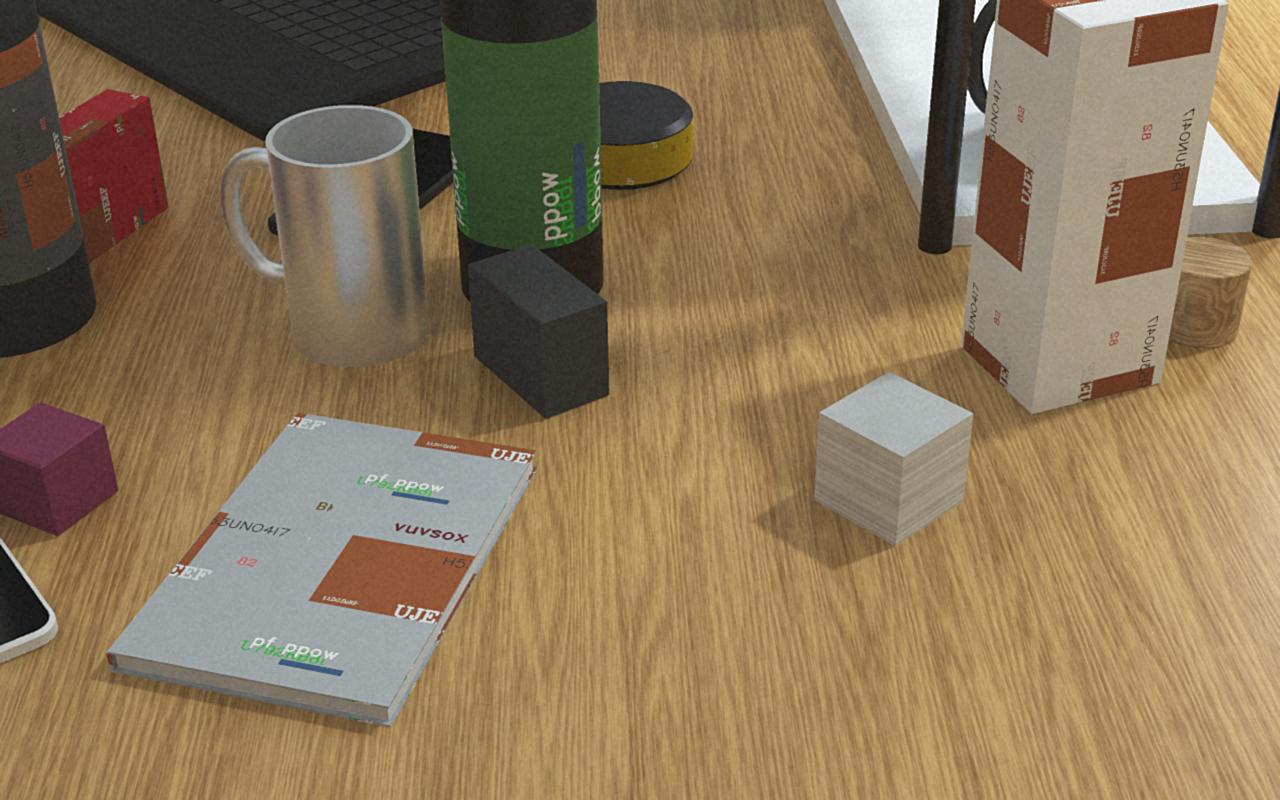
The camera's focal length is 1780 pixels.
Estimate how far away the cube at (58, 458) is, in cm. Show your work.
Real size ~ 5.6 cm
Edges: (58, 535), (59, 409)
Size in the image = sqrt((59 - 58)**2 + (535 - 409)**2) = 126 px
Distance = focal length * real size / size in the image = 1780 * 5.6 / 126 = 79.1 cm
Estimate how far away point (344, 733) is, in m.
0.668
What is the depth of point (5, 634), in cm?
70.4
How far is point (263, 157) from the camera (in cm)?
86.9
